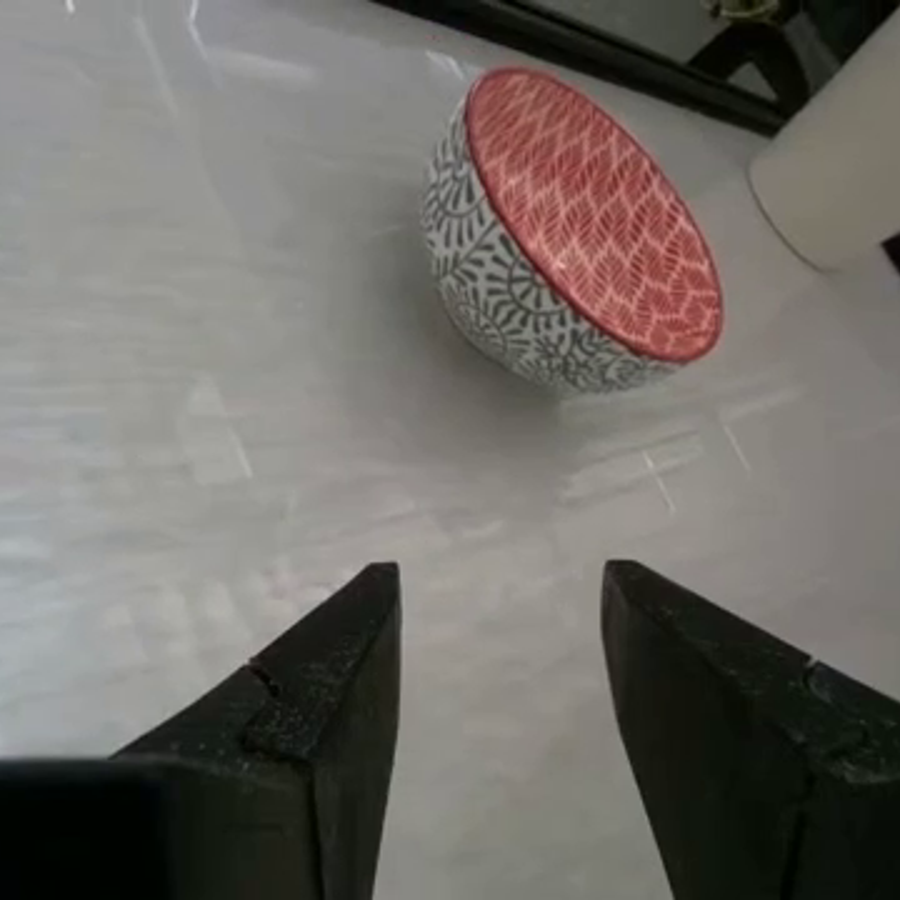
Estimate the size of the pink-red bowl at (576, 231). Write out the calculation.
Real size ≈ 10.4 cm
Opposite edges: (458, 109), (655, 380)
Apparent size = √((655 − 458)² + (380 − 109)²) = 335 px
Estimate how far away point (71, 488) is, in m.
0.187
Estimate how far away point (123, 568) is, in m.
0.187
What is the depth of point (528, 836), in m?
0.223
